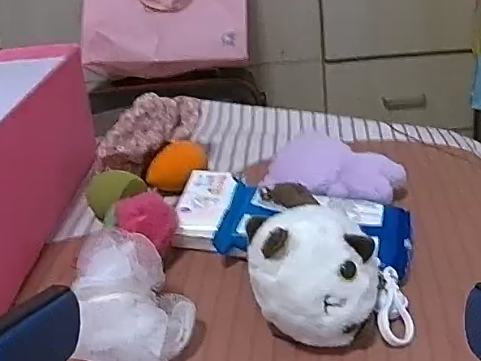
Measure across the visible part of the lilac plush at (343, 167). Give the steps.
True span ≈ 10.2 cm
Edge pixels: (275, 156), (406, 178)
Apparent span = sqrt((406 - 275)^2 + (178 - 156)^2) = 133 px
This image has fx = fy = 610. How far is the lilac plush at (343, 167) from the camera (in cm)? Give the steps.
Distance from the camera = focal length * true span / apparent span = 610 * 10.2 / 133 = 46.8 cm
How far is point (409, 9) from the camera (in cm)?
122.3
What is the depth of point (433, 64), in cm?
128.2
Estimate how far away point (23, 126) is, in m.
0.402
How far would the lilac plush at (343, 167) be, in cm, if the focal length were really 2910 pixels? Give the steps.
Distance from the camera = focal length * true span / apparent span = 2910 * 10.2 / 133 = 223.2 cm
